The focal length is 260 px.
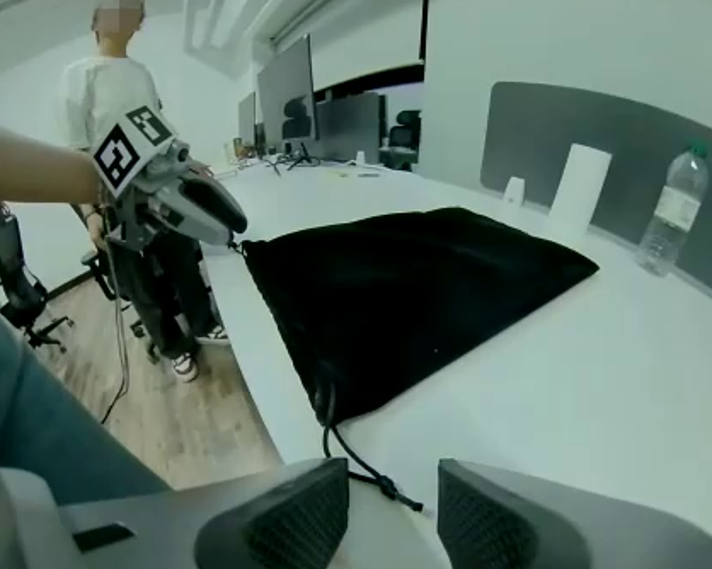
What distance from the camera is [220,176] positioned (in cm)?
116.0

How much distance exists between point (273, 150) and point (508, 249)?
171.8cm

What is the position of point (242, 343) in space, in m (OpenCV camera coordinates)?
(-0.085, 0.041, 0.185)

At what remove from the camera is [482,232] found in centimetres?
30.6

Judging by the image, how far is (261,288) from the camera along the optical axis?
0.771ft

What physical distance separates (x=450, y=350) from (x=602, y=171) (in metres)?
0.441

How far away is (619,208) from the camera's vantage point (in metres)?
0.316

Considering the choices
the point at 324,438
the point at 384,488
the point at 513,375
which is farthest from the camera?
the point at 513,375

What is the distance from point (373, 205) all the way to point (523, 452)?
0.442m

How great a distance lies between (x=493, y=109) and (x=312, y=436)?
25.76 inches

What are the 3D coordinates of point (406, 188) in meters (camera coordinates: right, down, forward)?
(0.113, -0.230, 0.601)

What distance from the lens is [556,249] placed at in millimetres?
265

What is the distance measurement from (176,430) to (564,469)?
131.0 centimetres

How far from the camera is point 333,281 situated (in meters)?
0.224

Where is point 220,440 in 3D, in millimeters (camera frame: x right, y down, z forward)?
(-555, 580, 859)

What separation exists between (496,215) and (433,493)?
0.455 m

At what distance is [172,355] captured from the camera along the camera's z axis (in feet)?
3.716

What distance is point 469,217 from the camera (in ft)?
1.169

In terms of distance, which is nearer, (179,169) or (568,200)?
(179,169)

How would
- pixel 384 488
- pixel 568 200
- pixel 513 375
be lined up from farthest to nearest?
pixel 568 200
pixel 513 375
pixel 384 488

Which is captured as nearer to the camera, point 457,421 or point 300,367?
point 457,421

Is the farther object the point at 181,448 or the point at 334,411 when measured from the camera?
the point at 181,448

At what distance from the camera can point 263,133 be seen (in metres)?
1.635
